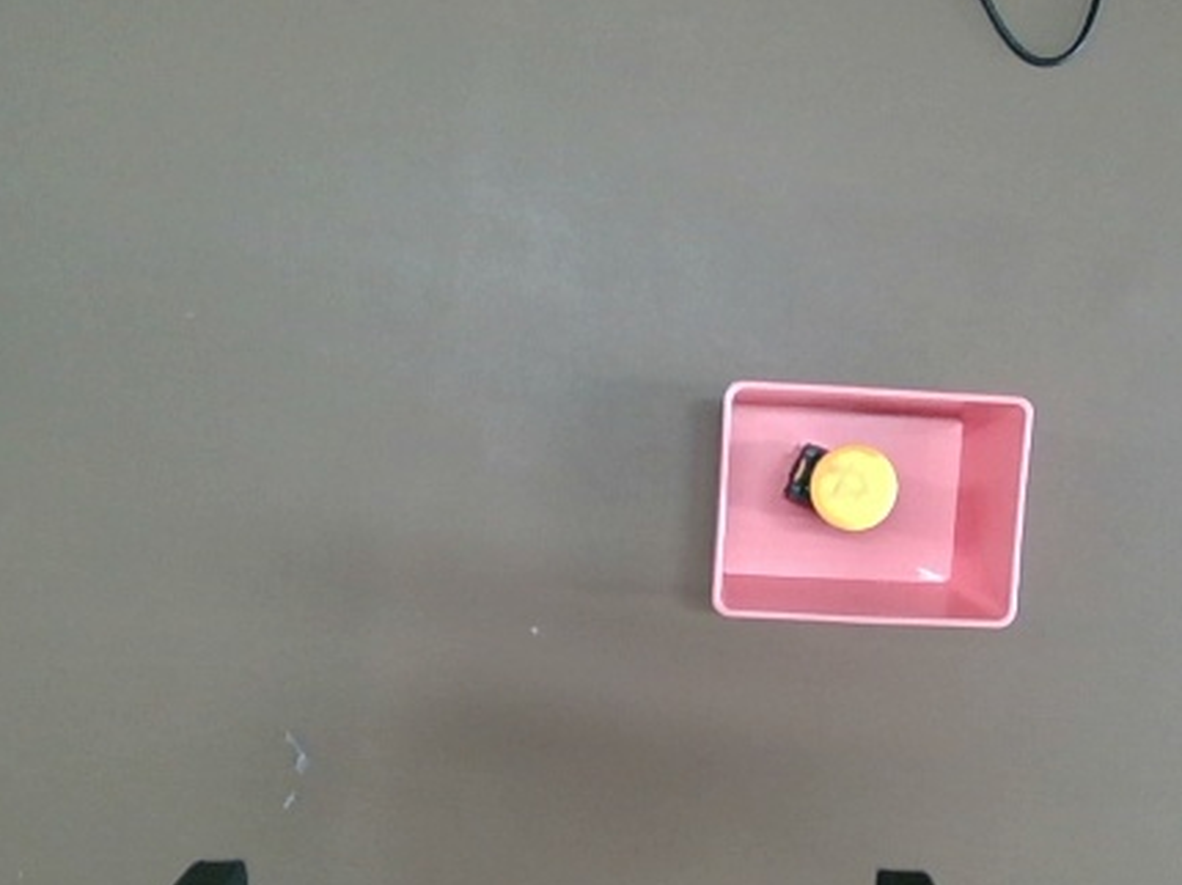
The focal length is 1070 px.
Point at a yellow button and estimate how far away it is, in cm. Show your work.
Position in the image: (850, 479)
Opposite edges: (812, 489), (897, 489)
Span in the image = 897 − 812 = 85 px
Real span ≈ 3.9 cm
Distance from the camera = focal length × real span / span in the image = 1070 × 3.9 / 85 = 49.1 cm
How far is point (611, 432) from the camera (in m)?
0.56
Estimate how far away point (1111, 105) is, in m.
0.56
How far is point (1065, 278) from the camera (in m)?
0.56
